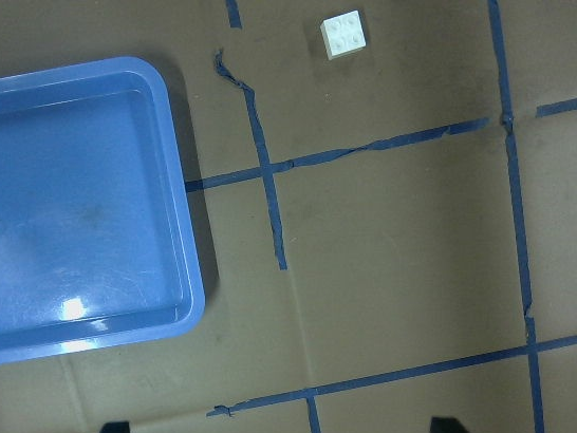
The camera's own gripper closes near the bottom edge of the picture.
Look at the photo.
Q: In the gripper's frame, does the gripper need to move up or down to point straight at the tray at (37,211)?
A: Up
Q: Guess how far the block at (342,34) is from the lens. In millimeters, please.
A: About 439 mm
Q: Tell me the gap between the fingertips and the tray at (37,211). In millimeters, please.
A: About 406 mm
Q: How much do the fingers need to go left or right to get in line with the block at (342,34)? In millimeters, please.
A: Right by 78 mm
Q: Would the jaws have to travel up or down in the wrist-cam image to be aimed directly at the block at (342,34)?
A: Up
